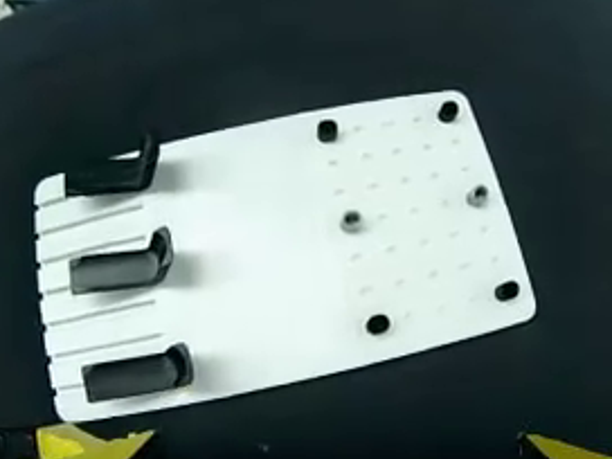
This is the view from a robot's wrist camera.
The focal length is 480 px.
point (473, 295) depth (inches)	10.4
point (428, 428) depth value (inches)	9.8
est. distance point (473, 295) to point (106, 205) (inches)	9.1
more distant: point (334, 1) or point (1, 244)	point (334, 1)
